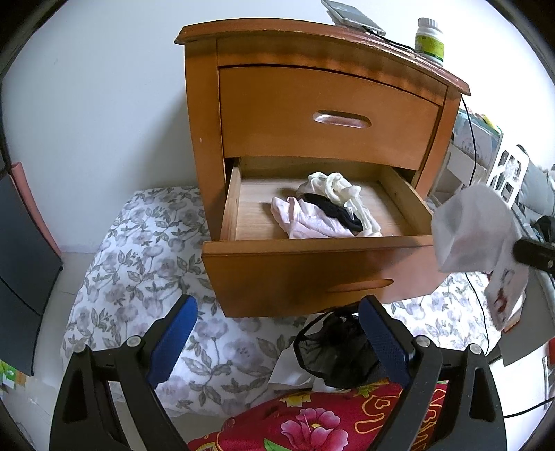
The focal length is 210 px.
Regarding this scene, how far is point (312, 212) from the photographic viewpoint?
1.103ft

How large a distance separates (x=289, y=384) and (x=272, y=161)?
418mm

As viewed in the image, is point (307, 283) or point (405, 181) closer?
point (307, 283)

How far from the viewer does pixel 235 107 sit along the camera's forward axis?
0.838 feet

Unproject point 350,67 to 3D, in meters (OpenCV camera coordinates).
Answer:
(0.103, -0.241, 0.214)

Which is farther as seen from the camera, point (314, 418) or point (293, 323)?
point (293, 323)

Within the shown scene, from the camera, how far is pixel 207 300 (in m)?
0.427

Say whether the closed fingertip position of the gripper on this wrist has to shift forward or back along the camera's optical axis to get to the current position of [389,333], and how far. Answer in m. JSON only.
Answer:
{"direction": "back", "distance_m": 0.054}

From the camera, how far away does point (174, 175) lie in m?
0.704

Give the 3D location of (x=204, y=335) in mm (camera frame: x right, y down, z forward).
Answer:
(-142, 190, 372)

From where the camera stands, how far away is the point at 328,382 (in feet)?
0.735

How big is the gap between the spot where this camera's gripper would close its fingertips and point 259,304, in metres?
0.141

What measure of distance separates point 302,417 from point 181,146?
77.2cm

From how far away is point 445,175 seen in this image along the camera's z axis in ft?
2.366

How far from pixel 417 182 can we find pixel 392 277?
0.248 meters

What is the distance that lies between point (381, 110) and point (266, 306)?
0.341 metres

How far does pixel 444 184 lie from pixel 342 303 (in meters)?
0.925

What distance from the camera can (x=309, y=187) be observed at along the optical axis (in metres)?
0.351

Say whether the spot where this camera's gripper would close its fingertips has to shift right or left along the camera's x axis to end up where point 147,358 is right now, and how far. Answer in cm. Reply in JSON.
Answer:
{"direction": "left", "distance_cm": 4.9}

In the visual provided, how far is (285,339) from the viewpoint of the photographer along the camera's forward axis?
380mm

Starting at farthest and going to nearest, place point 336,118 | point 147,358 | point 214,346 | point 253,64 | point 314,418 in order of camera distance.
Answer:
point 214,346 → point 336,118 → point 253,64 → point 314,418 → point 147,358

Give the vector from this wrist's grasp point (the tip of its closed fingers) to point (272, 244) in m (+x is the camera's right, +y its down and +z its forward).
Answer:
(-0.004, -0.030, 0.065)

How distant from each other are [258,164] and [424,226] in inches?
14.20

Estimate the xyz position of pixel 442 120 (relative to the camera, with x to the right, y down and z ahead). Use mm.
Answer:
(303, -218, 256)

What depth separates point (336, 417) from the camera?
0.530 ft

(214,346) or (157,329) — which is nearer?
(157,329)

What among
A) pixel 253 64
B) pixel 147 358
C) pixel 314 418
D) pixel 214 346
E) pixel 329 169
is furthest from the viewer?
pixel 329 169
